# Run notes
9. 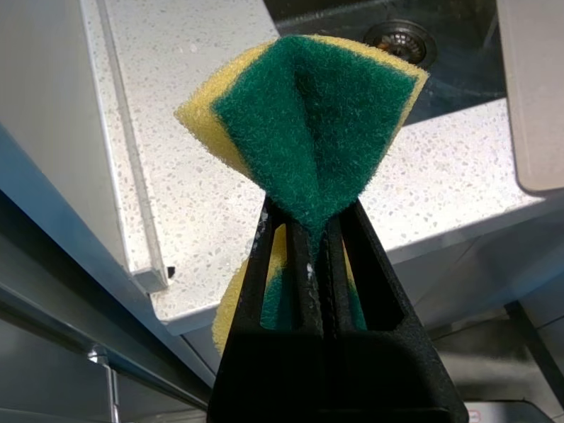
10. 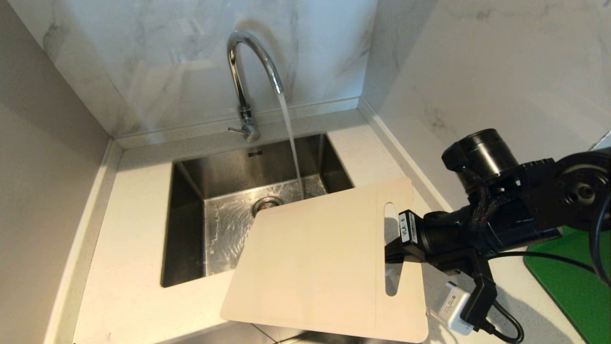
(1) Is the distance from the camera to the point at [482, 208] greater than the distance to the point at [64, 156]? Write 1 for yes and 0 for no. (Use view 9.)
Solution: 1
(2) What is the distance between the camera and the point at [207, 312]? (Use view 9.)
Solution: 32.5 cm.
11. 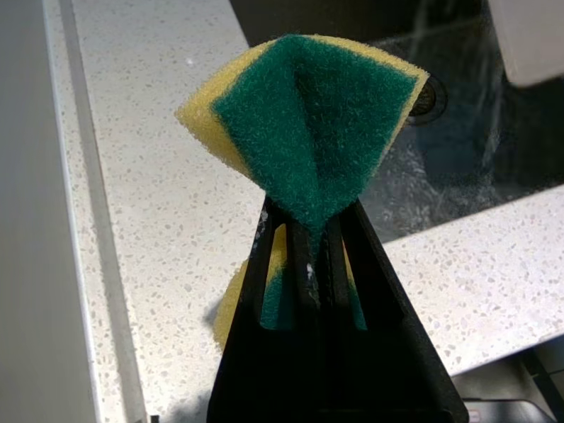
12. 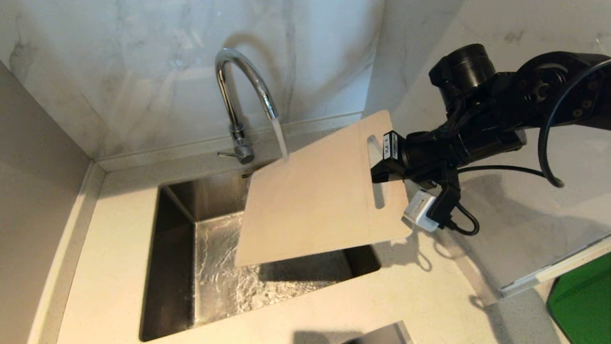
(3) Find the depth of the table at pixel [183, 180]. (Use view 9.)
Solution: 36.7 cm.
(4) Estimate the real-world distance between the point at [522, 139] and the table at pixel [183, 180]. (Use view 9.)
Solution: 27.8 cm.
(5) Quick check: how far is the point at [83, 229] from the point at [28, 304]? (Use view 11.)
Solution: 10.0 cm.
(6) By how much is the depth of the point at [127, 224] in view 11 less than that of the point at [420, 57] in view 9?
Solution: 38.8 cm.
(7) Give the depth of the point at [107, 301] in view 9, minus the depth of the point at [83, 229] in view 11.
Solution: 4.6 cm.
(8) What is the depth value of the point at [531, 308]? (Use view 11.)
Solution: 31.8 cm.
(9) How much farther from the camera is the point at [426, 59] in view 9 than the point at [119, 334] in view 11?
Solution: 45.2 cm.
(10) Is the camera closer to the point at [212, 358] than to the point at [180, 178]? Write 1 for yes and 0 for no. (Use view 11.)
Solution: 1
